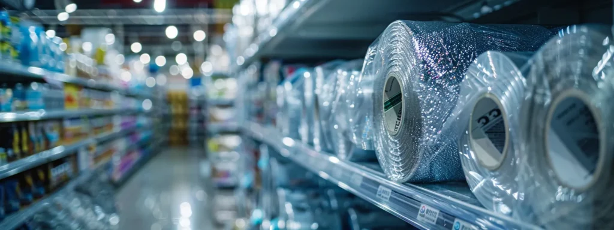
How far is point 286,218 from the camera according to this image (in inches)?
79.7

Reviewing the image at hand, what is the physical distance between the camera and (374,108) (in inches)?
46.2

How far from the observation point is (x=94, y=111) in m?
5.70

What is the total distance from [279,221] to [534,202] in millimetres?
1657

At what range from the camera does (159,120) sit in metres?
14.6

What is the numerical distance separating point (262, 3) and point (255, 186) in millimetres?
1462

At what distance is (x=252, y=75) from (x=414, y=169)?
3106 mm

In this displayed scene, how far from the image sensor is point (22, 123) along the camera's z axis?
11.4 ft

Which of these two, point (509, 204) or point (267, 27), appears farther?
point (267, 27)

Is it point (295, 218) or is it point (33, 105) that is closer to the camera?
point (295, 218)

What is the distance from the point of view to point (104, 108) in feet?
20.7

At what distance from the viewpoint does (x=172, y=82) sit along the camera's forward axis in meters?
17.8

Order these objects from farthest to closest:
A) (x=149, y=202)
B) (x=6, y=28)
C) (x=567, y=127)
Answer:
(x=149, y=202) > (x=6, y=28) > (x=567, y=127)

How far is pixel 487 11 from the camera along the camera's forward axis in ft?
4.84

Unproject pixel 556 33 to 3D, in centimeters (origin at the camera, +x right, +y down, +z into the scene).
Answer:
(51, -17, 99)

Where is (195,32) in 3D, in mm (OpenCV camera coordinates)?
(-3343, -2465, 14555)

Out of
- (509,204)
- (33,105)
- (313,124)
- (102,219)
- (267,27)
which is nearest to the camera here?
(509,204)

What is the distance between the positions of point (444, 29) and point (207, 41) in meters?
16.3

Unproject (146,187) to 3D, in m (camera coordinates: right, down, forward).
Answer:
(-2.45, 1.11, 7.41)

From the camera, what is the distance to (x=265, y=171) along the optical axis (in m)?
2.95

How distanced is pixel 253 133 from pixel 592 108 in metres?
3.35

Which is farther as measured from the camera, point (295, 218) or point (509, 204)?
point (295, 218)

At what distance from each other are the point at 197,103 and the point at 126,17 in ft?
11.6
